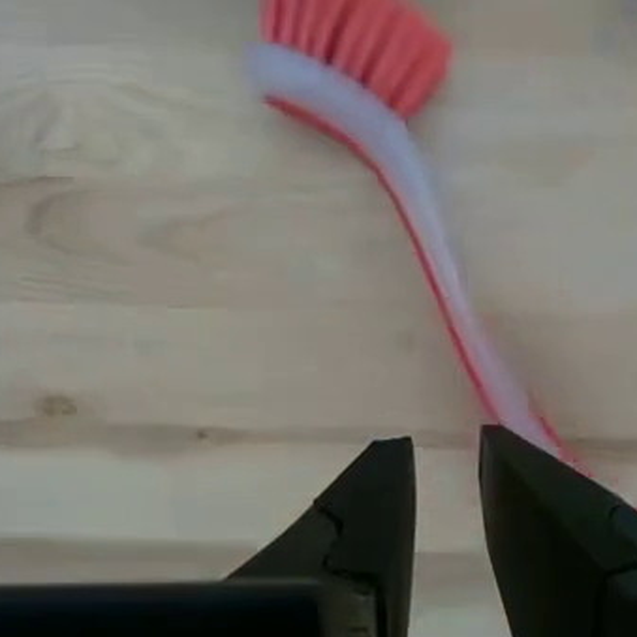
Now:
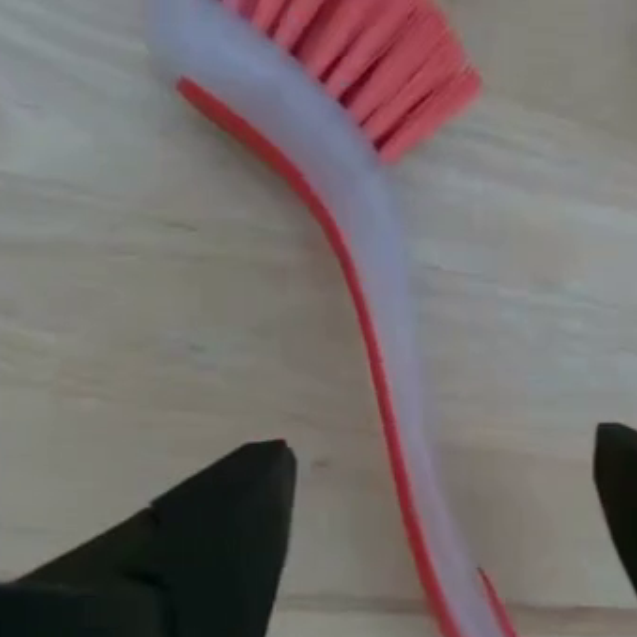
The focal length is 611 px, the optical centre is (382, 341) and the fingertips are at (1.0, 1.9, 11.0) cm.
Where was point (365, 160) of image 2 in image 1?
[385, 120]
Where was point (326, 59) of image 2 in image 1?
[344, 59]
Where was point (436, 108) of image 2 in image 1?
[424, 70]
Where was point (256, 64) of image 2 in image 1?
[307, 75]
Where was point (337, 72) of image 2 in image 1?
[355, 66]
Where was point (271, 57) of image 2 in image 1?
[315, 68]
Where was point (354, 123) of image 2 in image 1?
[373, 96]
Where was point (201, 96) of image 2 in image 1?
[281, 104]
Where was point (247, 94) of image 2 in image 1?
[306, 96]
